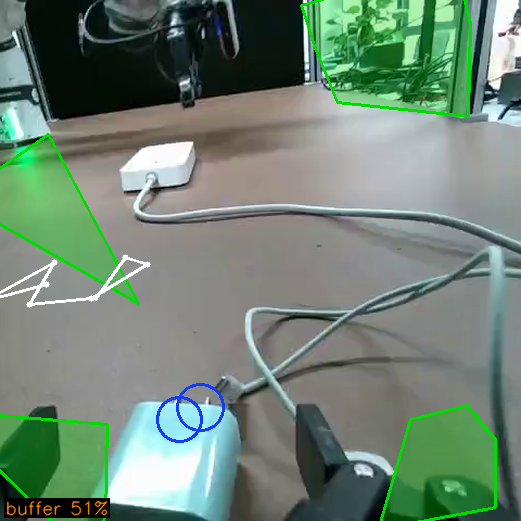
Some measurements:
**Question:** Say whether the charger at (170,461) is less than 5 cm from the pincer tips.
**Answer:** yes

